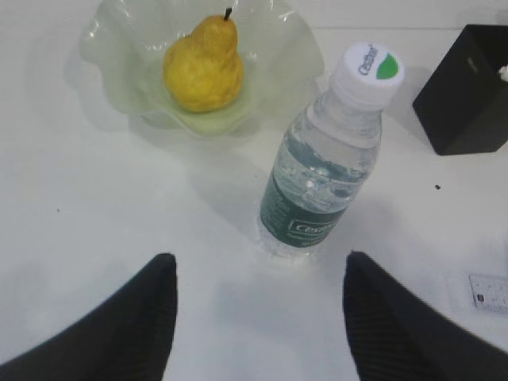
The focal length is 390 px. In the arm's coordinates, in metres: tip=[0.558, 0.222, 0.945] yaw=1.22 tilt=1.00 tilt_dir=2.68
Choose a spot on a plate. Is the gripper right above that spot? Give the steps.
Plate: at (274, 48)
Going straight down, the gripper lands at: (213, 374)
Error right in the image ≈ 0.042 m
Error up in the image ≈ 0.318 m
Image right, in the arm's axes = (cos(yaw), sin(yaw)) = (cos(1.22), sin(1.22)) = (0.344, 0.939)
Image up, in the arm's axes = (-sin(yaw), cos(yaw)) = (-0.939, 0.344)
Move = error right * image right + error up * image up = 0.042 * (0.344, 0.939) + 0.318 * (-0.939, 0.344) = (-0.284, 0.149) m
Target = tip + move = (0.558, 0.222) + (-0.284, 0.149) = (0.274, 0.371) m
Length of the move = sqrt((-0.284)^2 + 0.149^2) = 0.321 m
Lined up (within 0.02 m)? 0.321 >= 0.02, so no
